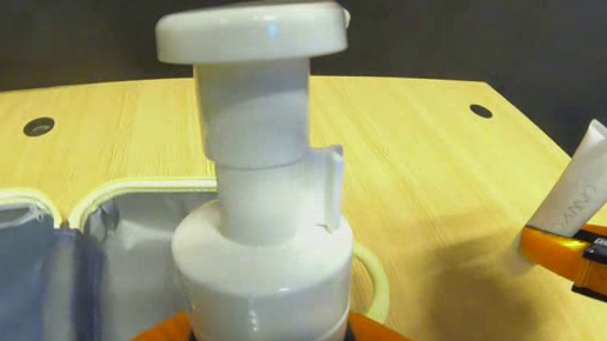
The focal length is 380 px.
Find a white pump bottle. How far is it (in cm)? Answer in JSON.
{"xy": [262, 245], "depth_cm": 8.9}
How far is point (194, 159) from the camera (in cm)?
54.1
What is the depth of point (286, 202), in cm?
8.5
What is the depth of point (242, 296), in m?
0.082
